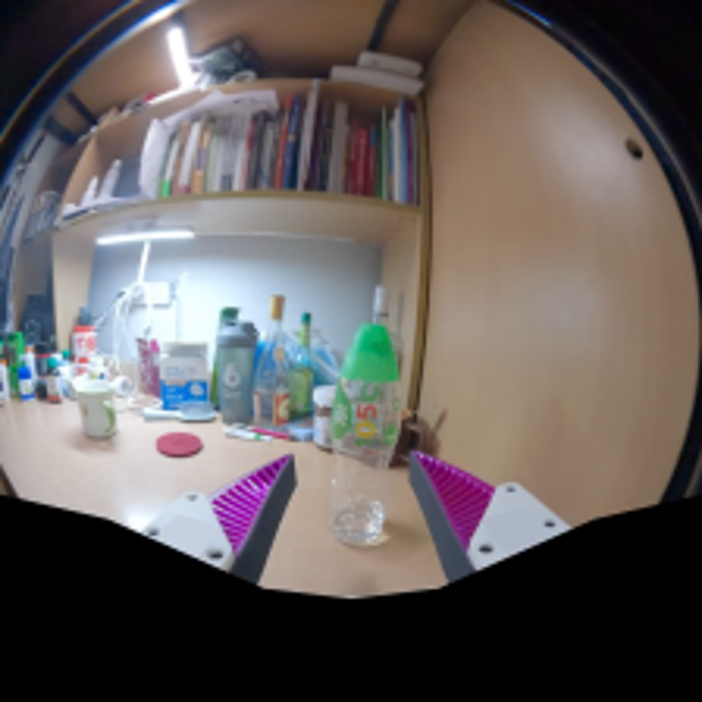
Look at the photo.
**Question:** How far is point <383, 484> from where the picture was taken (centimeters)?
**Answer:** It's 24.7 centimeters away.

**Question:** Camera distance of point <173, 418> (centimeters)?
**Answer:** Maybe 49.1 centimeters.

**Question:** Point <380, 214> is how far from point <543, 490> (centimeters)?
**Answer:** Roughly 52.3 centimeters in a straight line.

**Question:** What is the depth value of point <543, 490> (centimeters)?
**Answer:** Maybe 19.0 centimeters.

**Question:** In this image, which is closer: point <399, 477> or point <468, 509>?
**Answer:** Point <468, 509> is the nearer one.

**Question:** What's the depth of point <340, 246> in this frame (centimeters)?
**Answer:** Its depth is about 82.4 centimeters.

